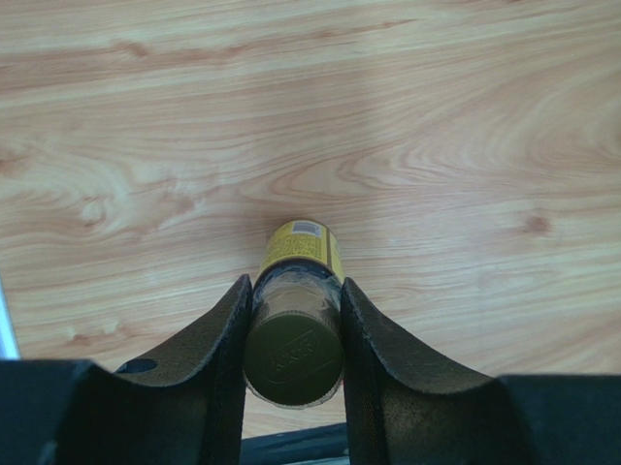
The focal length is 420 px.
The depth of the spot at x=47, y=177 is 25.1 cm.
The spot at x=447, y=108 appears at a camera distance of 26.1 cm.
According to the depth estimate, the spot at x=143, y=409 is 4.7 cm from the camera.
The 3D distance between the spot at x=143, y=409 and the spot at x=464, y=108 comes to 26.1 cm.
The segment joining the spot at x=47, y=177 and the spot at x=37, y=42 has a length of 7.9 cm.
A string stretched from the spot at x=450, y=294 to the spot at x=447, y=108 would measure 11.8 cm.
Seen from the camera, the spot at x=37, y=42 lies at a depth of 24.0 cm.
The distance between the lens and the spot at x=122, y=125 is 25.0 cm.
